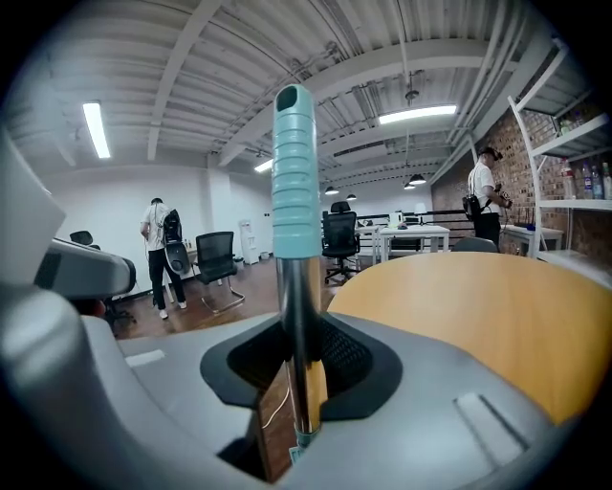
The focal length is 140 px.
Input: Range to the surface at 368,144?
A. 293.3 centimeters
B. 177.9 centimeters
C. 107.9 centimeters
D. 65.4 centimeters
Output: A
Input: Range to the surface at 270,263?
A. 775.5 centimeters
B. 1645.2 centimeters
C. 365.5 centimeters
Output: C
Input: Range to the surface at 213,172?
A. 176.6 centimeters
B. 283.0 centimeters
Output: B
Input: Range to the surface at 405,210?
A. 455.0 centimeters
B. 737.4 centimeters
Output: A
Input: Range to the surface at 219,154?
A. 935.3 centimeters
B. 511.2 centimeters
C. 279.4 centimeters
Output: C
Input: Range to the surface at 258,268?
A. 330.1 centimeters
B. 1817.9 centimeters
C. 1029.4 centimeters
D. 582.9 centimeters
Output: A
